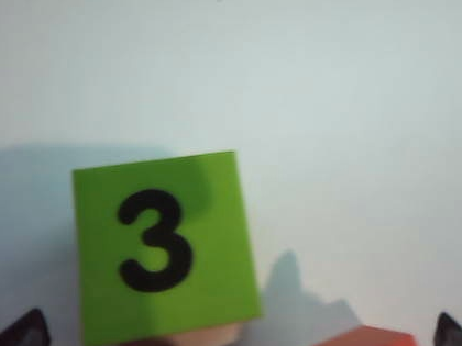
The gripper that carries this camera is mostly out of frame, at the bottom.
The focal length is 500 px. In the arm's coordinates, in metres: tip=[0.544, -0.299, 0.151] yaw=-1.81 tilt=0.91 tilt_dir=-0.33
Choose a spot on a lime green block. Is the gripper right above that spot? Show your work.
Lime green block: at (166, 267)
Where the gripper would land: (228, 336)
Error right in the image ~ -0.020 m
Error up in the image ~ 0.017 m
Image right, in the arm's axes = (cos(yaw), sin(yaw)) = (cos(-1.81), sin(-1.81)) = (-0.237, -0.972)
Image up, in the arm's axes = (-sin(yaw), cos(yaw)) = (0.972, -0.237)
Move = error right * image right + error up * image up = -0.020 * (-0.237, -0.972) + 0.017 * (0.972, -0.237) = (0.021, 0.015) m
New position = tip + move = (0.544, -0.299) + (0.021, 0.015) = (0.565, -0.284) m
Length of the move = sqrt(0.021**2 + 0.015**2) = 0.026 m
Lined up (within 0.02 m)? 0.026 >= 0.02, so no
